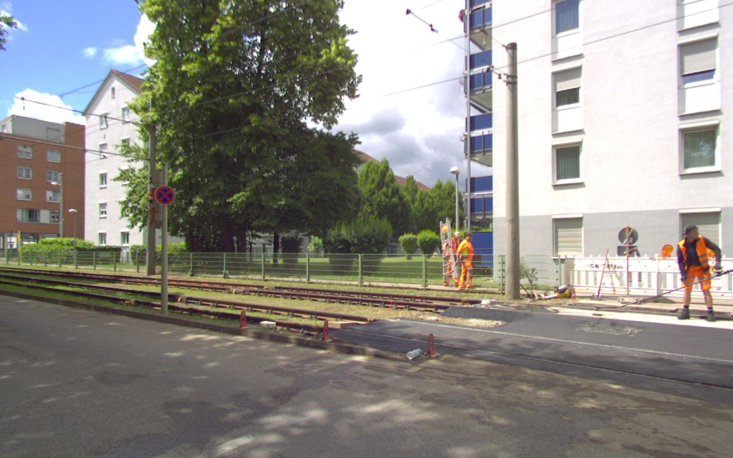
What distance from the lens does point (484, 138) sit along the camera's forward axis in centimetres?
2169

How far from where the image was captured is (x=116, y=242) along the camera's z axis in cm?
4251

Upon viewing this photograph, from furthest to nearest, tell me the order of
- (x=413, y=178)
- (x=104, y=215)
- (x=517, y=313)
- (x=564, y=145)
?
(x=413, y=178)
(x=104, y=215)
(x=564, y=145)
(x=517, y=313)

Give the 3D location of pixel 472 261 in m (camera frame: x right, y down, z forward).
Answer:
(3.15, 0.94, 14.32)

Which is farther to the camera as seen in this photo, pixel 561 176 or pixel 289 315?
pixel 561 176

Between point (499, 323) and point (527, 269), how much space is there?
433 cm

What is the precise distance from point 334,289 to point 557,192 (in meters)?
9.24

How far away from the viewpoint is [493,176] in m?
21.3

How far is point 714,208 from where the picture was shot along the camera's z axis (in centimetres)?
1569

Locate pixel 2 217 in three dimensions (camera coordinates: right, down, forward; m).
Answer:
(-47.22, -1.45, 59.45)

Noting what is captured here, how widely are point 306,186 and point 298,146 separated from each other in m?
2.01

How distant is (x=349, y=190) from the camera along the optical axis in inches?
917

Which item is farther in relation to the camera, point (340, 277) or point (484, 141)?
point (484, 141)

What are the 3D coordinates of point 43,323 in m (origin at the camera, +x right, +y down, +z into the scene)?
(-6.04, 1.71, 8.57)

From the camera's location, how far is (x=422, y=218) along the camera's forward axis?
226 ft

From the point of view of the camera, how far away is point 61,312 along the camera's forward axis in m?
9.88

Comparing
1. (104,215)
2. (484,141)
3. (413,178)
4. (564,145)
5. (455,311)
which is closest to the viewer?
(455,311)

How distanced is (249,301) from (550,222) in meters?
11.8

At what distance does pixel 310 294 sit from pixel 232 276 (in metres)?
8.04

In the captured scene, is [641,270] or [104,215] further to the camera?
[104,215]

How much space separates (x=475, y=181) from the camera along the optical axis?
2181 centimetres

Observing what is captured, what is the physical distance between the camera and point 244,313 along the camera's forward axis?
1140 cm

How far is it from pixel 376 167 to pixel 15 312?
54.2m
